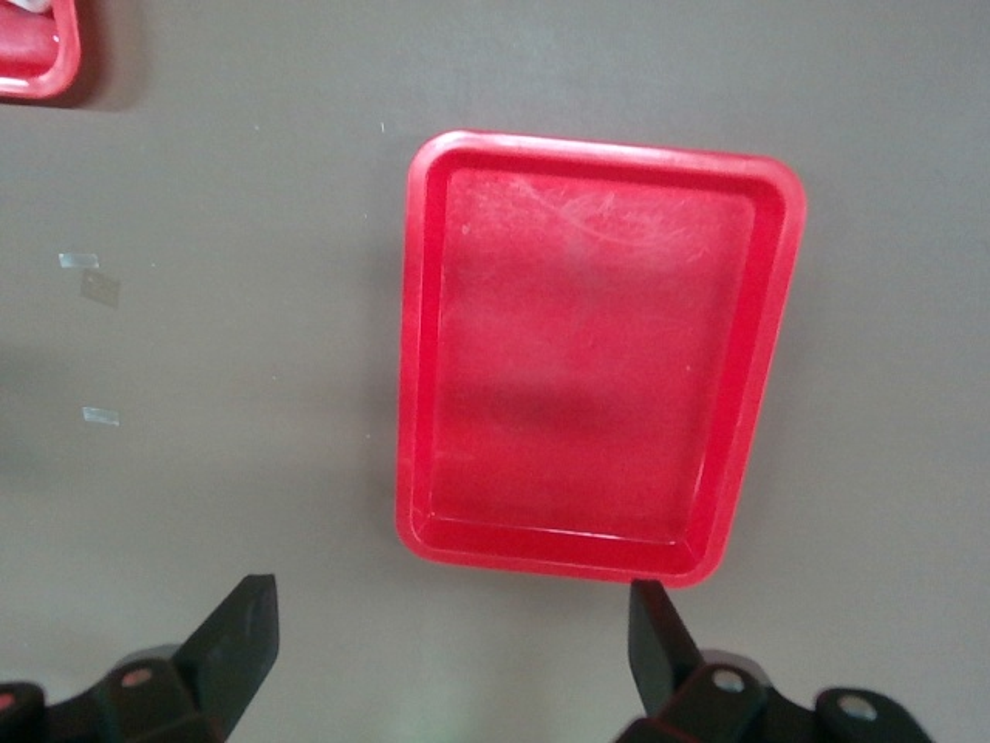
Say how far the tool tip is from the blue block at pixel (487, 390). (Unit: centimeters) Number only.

Not in the image.

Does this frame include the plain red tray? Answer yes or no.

Yes.

